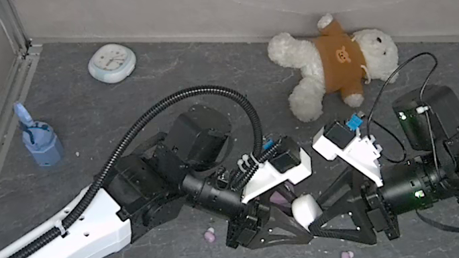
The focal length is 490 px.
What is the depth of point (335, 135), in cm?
57.6
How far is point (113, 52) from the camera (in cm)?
117.2
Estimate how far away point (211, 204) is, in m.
0.596
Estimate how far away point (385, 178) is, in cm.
58.2
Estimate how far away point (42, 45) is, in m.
1.258
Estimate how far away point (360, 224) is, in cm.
58.0
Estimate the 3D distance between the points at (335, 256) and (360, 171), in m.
0.380
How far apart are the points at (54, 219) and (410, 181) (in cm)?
39.2
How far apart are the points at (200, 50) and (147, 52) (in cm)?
13.0
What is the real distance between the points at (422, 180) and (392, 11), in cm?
71.5
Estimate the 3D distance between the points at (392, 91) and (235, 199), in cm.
66.3
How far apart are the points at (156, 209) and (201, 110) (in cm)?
12.5
